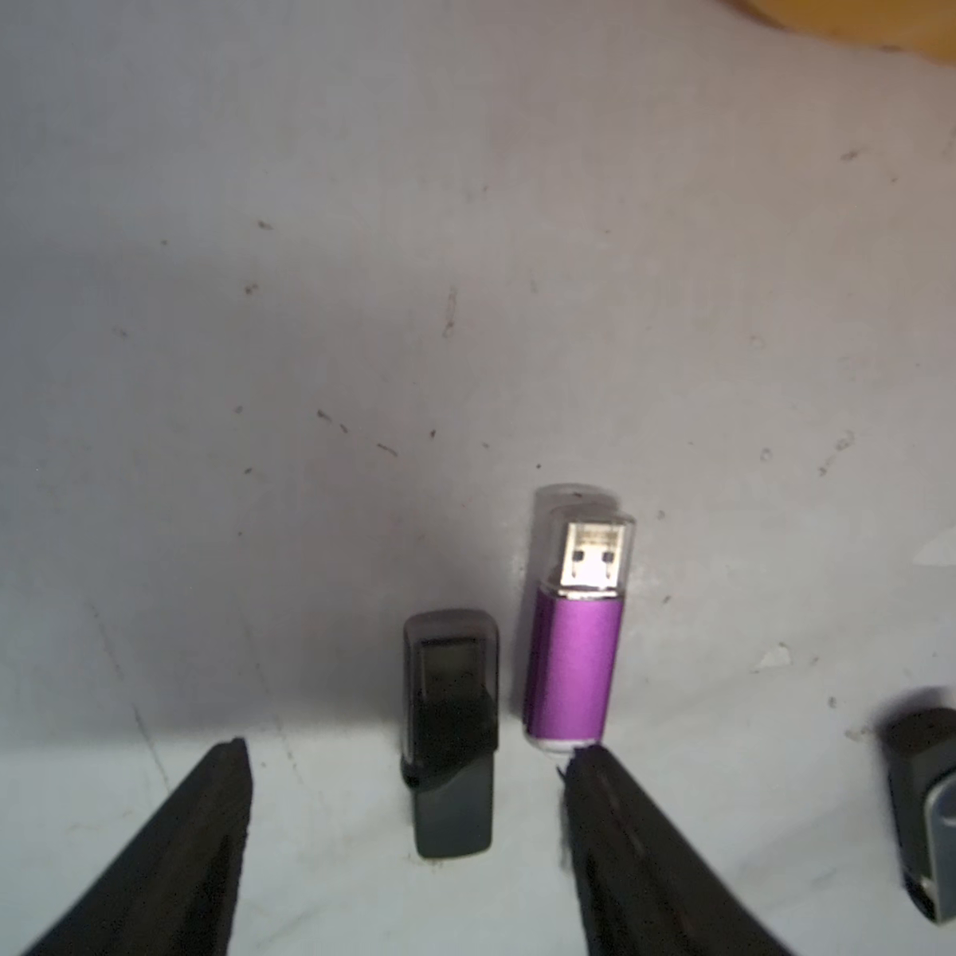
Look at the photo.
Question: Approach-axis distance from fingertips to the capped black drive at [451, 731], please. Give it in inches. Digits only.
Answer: 0.5

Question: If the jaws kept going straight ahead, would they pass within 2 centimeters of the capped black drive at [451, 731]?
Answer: Yes

